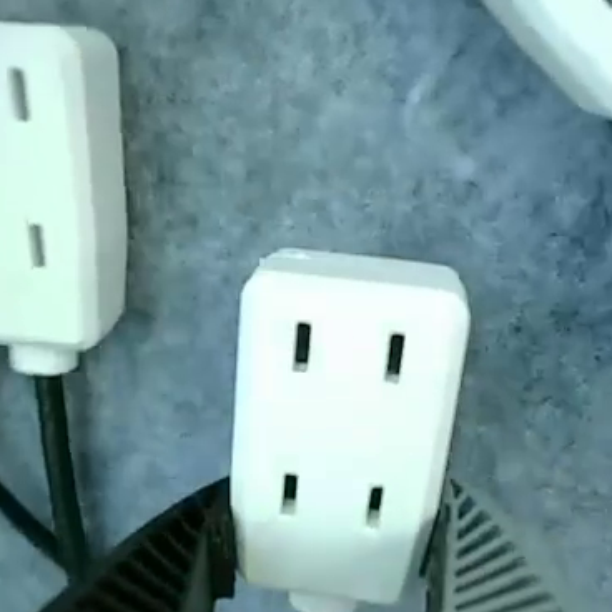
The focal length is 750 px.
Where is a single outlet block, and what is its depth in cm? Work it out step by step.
Location: (348, 424)
Edge pixels: (233, 426), (449, 447)
Size in the image = √((449 - 233)² + (447 - 426)²) = 217 px
Physical size ≈ 3.2 cm
Distance from the camera = focal length · physical size / size in the image = 750 · 3.2 / 217 = 11.1 cm
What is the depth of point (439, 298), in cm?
10.2
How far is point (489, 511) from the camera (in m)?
0.114
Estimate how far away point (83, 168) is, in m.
0.113
